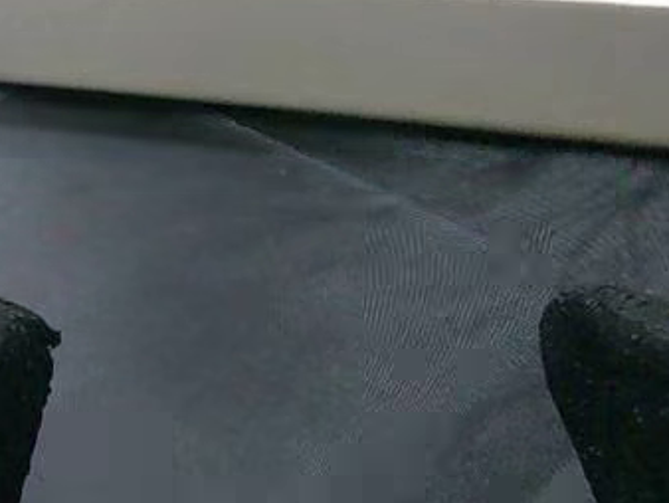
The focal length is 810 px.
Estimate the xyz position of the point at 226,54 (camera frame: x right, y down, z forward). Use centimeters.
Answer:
(-3.0, -5.4, 22.0)

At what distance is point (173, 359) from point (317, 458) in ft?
0.119

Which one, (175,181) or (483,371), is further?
(175,181)

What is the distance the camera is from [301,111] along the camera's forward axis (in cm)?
22.9

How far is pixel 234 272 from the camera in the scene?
0.175 metres

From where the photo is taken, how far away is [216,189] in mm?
200

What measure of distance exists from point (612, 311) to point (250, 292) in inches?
3.63

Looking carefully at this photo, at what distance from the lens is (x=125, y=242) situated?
18.4 centimetres

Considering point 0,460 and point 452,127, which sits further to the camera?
point 452,127

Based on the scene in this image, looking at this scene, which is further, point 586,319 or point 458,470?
point 458,470

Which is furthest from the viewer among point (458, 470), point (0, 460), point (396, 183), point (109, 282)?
point (396, 183)

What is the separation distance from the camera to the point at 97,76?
0.236m

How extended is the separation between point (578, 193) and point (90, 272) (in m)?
0.112

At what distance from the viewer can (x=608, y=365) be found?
0.090 m

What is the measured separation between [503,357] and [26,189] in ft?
0.416

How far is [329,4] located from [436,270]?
0.074 meters

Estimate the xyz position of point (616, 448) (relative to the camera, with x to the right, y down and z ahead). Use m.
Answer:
(0.029, 0.021, 0.089)

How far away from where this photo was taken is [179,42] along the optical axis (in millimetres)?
222

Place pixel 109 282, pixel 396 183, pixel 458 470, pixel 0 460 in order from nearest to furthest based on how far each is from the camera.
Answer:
pixel 0 460 < pixel 458 470 < pixel 109 282 < pixel 396 183

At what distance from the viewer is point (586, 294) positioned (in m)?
0.097

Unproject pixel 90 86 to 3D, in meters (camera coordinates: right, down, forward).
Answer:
(-0.074, -0.050, 0.240)

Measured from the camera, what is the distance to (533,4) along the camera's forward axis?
0.623 ft

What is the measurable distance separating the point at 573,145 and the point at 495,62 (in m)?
0.029
